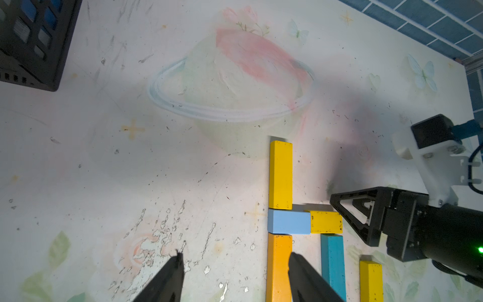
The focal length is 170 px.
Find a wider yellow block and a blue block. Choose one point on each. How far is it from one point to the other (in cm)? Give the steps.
Wider yellow block: pixel (371, 268), depth ≈ 26.3 cm
Blue block: pixel (287, 221), depth ≈ 22.9 cm
Difference across the image ≈ 16.3 cm
Depth difference = 26.3 − 22.9 = 3.4 cm
Total distance = √(difference across the image² + depth difference²) = √(16.3² + 3.4²) = 16.7 cm
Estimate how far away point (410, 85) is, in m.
0.394
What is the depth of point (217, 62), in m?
0.249
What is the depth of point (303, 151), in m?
0.272
